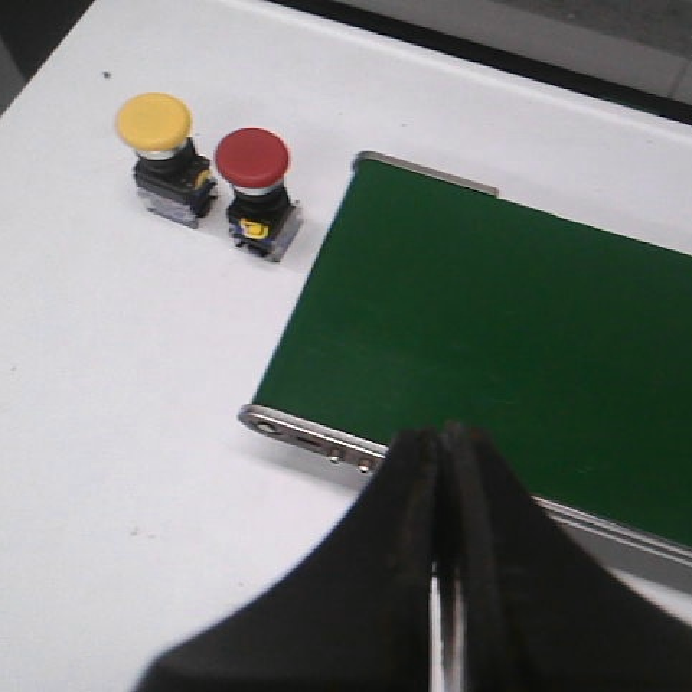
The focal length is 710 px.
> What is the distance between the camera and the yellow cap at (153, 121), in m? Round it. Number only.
0.37
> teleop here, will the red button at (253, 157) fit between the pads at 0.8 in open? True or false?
False
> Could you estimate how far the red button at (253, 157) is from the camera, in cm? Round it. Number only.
37
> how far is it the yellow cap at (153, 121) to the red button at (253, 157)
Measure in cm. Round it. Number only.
6
